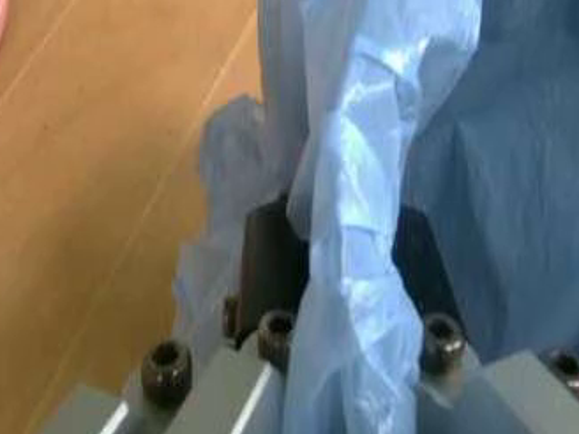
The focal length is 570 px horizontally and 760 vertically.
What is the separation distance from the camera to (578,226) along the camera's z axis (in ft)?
0.743

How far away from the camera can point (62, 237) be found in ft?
1.409

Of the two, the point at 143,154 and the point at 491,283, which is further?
the point at 143,154

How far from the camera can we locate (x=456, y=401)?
8.9 centimetres

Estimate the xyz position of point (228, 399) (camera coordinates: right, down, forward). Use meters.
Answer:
(-0.009, 0.019, 0.081)

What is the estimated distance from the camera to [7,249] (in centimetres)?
42.1

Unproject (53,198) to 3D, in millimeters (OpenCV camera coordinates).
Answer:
(-184, -11, 438)

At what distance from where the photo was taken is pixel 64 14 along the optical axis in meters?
0.492

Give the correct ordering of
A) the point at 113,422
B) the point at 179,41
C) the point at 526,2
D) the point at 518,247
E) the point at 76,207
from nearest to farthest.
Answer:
the point at 113,422 < the point at 526,2 < the point at 518,247 < the point at 76,207 < the point at 179,41

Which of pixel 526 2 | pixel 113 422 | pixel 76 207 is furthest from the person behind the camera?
pixel 76 207

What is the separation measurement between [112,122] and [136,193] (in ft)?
0.176

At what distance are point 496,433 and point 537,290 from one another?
174 mm

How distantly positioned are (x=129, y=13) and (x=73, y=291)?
199mm

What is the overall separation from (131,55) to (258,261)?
41.3cm

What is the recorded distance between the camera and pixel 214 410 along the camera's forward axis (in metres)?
0.079

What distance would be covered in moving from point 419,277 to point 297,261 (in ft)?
0.079

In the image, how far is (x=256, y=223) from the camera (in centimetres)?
12.3

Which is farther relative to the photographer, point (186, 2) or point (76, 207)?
point (186, 2)

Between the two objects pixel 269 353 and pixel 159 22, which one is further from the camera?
pixel 159 22

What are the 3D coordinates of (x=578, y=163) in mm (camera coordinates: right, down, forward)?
(113, -16, 223)

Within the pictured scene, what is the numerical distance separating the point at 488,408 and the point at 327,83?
0.047m

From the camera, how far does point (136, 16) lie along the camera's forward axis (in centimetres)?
50.1

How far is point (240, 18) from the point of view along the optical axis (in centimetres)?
51.7
